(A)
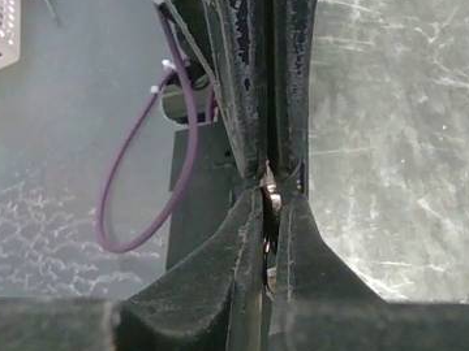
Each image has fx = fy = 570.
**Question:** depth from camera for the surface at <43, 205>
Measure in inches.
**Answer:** ~23.2 in.

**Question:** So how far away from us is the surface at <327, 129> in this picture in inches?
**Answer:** ~19.5 in.

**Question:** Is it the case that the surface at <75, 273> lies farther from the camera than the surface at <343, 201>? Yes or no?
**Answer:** Yes.

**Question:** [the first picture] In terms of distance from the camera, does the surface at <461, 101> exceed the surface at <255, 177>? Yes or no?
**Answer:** Yes.

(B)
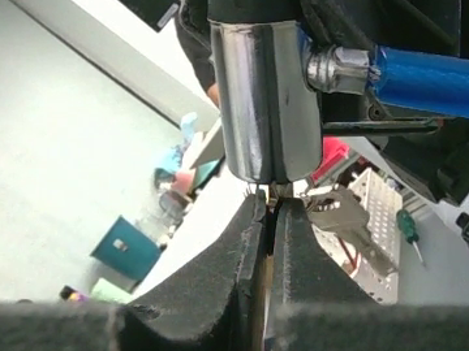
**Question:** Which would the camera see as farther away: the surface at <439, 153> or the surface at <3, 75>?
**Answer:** The surface at <3, 75>.

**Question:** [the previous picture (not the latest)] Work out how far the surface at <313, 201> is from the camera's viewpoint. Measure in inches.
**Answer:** ~18.5 in.

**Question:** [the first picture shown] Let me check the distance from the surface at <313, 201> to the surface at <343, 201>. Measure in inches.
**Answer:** ~1.0 in.

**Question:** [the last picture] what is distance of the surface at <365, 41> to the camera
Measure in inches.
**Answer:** ~4.9 in.

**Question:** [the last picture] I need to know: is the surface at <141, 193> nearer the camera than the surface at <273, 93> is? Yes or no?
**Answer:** No.

